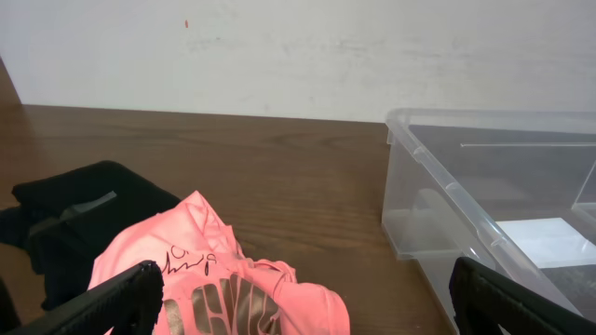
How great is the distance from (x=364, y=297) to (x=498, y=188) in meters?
0.229

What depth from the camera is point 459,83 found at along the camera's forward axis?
0.575 meters

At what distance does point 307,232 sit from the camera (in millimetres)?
347

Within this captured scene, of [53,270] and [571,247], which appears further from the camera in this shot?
[571,247]

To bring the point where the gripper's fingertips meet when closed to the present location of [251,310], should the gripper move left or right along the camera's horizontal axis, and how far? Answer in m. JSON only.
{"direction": "left", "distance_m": 0.030}

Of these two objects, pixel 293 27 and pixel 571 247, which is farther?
pixel 293 27

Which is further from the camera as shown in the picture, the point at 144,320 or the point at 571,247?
the point at 571,247

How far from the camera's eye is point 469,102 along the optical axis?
59.8cm

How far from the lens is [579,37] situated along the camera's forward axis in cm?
53.7

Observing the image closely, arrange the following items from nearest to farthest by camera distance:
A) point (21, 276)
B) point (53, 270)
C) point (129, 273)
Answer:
point (129, 273), point (53, 270), point (21, 276)

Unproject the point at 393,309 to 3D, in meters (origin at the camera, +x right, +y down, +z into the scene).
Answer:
(0.084, 0.128, 0.271)

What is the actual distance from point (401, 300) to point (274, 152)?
0.981 ft

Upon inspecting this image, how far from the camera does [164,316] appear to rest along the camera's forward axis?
205mm

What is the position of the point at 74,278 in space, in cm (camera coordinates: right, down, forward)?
(-18.0, 8.8, 23.8)

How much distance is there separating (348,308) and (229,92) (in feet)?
1.507

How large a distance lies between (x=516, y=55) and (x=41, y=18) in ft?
2.817

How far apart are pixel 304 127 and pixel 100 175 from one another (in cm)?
35.4

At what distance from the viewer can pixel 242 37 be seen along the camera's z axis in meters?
0.537

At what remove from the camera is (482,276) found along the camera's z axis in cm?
7.7

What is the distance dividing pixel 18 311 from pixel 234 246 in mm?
182

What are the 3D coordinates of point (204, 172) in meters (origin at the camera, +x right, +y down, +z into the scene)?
(-0.138, 0.006, 0.437)

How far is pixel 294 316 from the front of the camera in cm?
20.5

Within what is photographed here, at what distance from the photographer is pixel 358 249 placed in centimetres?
33.0

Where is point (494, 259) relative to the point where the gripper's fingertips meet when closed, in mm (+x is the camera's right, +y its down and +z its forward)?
(106, 16, 67)

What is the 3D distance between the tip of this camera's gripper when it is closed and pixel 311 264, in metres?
0.223

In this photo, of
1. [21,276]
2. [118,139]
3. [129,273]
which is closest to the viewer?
[129,273]

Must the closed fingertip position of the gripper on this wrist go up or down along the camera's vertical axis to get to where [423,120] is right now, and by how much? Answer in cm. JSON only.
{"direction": "up", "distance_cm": 8.4}
